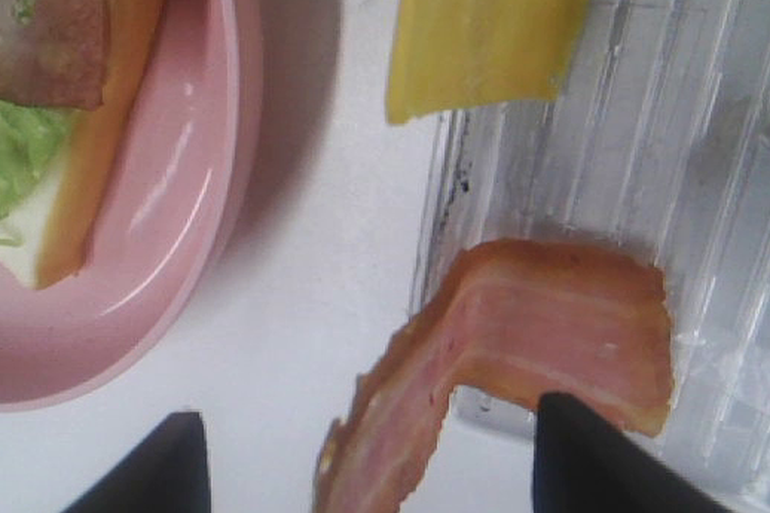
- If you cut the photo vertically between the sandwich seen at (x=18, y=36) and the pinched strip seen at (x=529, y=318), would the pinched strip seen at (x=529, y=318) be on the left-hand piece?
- no
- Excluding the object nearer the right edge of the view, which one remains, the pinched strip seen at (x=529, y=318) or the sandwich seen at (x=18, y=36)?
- the sandwich
